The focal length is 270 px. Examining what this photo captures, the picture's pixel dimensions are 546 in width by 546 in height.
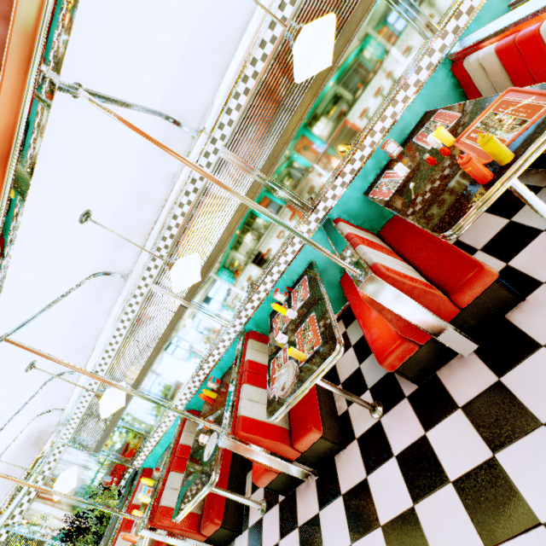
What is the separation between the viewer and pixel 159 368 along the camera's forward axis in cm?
442

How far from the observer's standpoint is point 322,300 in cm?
265

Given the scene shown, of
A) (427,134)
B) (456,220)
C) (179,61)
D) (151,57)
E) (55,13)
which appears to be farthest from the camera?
(427,134)

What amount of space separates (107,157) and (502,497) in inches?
135

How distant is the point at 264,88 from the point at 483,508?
367 cm

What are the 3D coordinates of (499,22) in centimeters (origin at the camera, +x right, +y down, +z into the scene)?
(172, -190, 207)

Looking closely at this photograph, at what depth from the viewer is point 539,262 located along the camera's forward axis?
78.9 inches

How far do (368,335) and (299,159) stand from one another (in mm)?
2030

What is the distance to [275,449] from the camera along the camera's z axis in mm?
2672

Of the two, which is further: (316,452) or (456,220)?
(316,452)

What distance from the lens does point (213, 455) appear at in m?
3.02

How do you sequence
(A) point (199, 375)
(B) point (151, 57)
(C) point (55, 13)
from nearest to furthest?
1. (C) point (55, 13)
2. (B) point (151, 57)
3. (A) point (199, 375)

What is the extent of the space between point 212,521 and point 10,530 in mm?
4090

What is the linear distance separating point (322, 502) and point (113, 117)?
3.49 meters

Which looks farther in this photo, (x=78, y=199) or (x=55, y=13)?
(x=78, y=199)

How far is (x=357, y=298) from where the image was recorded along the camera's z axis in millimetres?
2998

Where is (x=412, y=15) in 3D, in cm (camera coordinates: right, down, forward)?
(130, -239, 254)

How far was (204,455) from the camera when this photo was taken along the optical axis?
320cm

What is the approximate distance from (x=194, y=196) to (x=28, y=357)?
2453 mm

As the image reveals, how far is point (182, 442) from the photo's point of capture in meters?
4.21

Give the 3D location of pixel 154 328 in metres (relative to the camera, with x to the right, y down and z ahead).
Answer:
(-1.77, 0.84, 4.09)

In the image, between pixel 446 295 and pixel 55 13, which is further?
pixel 446 295

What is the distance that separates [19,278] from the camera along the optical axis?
1962 mm
